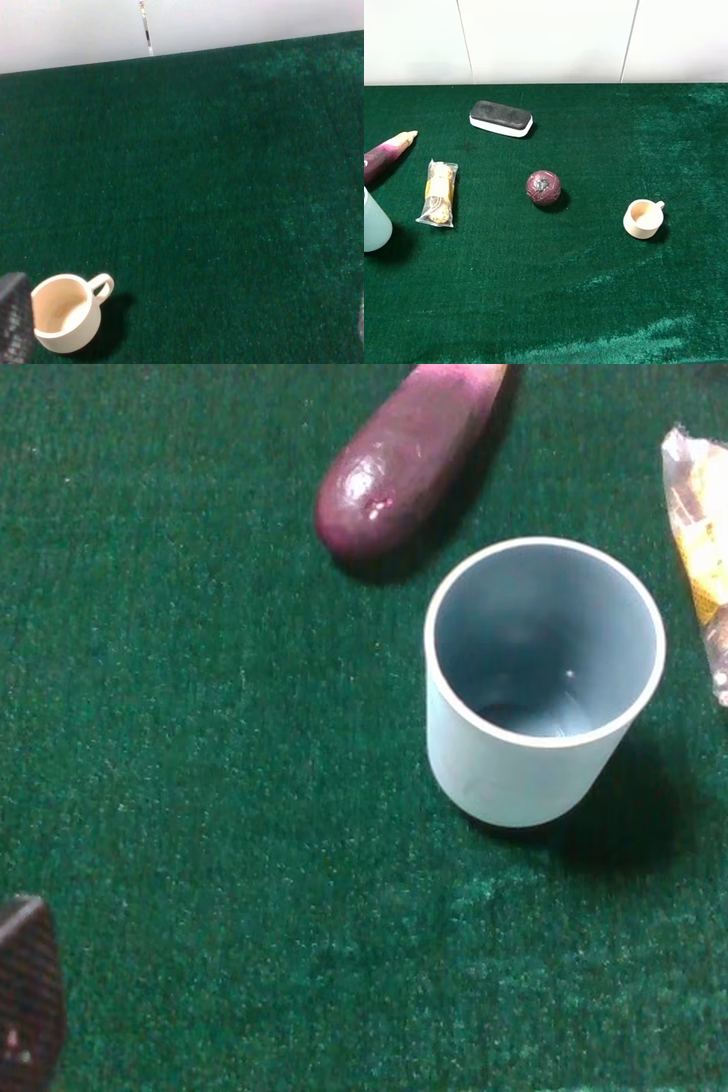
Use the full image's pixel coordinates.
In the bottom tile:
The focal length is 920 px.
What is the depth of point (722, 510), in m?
0.386
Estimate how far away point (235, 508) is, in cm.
42.8
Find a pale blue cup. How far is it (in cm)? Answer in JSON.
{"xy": [540, 674], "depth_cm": 36.5}
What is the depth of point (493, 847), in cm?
36.3
